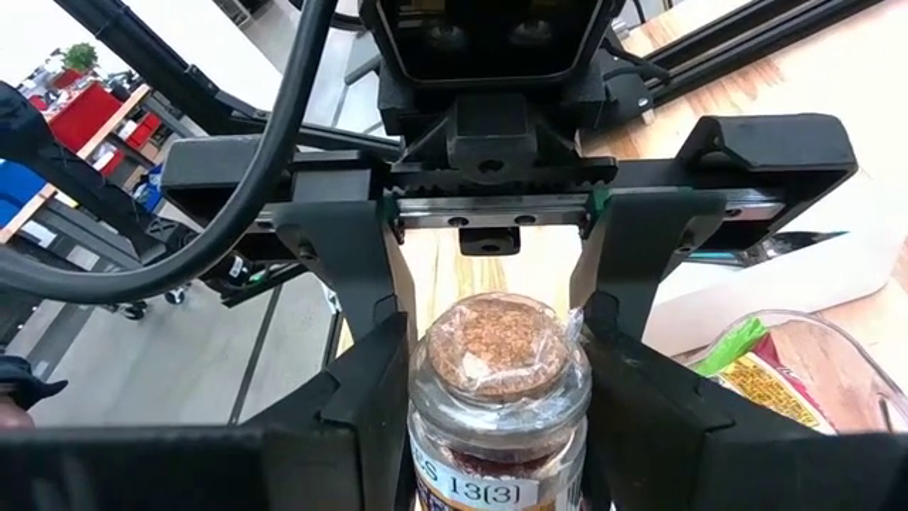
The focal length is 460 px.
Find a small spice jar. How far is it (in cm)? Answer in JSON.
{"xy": [500, 366], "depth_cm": 8.8}
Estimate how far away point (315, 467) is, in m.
0.047
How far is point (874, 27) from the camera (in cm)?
40.5
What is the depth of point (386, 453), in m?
0.078
